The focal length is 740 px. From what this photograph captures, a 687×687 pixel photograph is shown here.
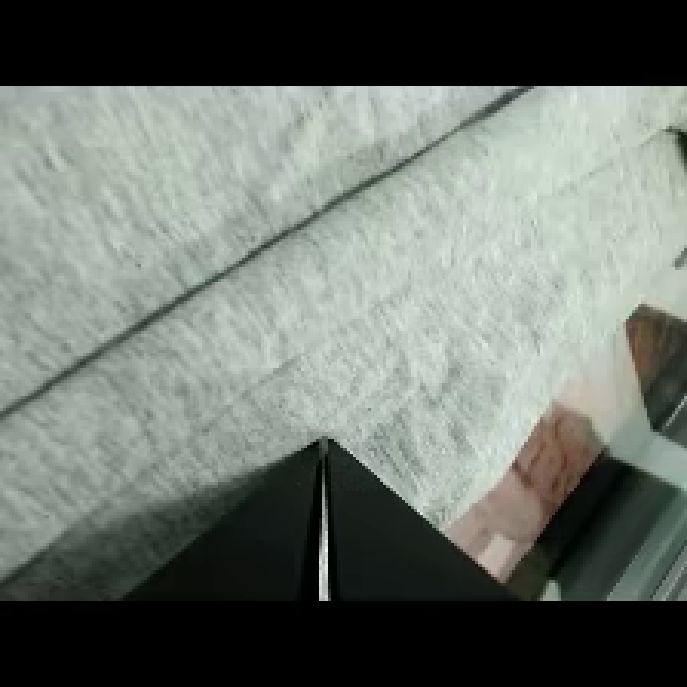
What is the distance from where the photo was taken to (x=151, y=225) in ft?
0.371

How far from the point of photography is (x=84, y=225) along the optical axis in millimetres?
106

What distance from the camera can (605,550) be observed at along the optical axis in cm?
32.8

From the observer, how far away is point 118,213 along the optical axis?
109mm

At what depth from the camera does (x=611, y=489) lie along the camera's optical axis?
1.007 ft

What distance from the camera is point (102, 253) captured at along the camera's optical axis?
0.109 metres

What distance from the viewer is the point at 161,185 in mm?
112

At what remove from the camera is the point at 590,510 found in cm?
30.0

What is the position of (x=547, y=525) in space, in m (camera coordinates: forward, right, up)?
(0.275, 0.085, -0.064)

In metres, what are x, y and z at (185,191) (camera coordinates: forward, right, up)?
(0.115, -0.021, 0.026)

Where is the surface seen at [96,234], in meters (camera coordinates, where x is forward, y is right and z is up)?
(0.108, -0.033, 0.018)

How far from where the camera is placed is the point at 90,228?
10.7 cm
